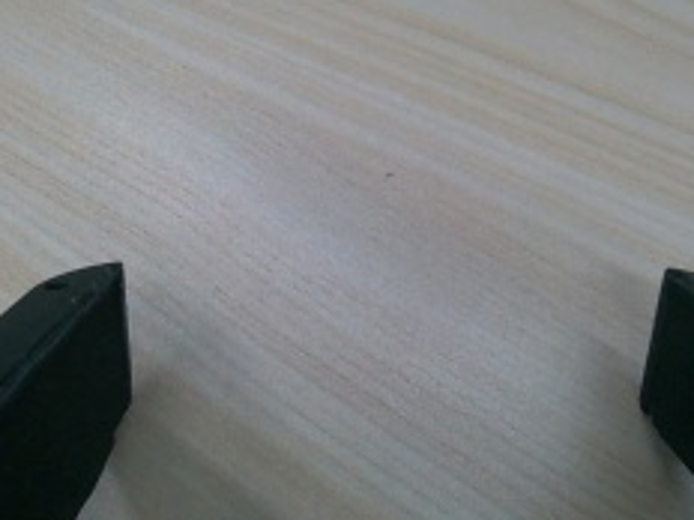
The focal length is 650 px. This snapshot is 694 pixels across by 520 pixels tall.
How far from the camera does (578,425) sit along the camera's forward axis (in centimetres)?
10.3

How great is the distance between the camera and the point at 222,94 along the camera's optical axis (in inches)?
5.22

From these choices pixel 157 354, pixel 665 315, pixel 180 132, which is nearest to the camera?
pixel 665 315

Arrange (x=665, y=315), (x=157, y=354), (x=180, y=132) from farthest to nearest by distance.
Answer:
1. (x=180, y=132)
2. (x=157, y=354)
3. (x=665, y=315)

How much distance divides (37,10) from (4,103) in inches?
1.07

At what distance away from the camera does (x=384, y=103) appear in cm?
13.3

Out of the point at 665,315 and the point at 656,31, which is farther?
the point at 656,31

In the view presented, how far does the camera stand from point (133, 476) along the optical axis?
0.098 metres

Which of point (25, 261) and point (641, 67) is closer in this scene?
point (25, 261)

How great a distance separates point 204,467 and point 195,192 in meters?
0.050

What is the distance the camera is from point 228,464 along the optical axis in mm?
99

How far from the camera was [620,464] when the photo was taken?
10.1cm

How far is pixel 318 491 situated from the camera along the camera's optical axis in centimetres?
9.8

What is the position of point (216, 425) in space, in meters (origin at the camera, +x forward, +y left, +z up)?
(0.102, 0.021, -0.026)

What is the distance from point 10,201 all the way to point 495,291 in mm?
91

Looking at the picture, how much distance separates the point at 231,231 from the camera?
0.118 meters

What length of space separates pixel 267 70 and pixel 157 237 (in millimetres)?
44

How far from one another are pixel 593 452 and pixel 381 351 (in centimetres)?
3.6

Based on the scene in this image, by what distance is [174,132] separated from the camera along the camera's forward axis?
0.419ft

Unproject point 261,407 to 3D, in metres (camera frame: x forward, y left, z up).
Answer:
(0.103, 0.014, -0.023)

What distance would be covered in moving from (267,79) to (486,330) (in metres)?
0.068

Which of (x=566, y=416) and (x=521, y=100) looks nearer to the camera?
(x=566, y=416)

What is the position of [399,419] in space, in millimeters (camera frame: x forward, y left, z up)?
(103, -8, -25)
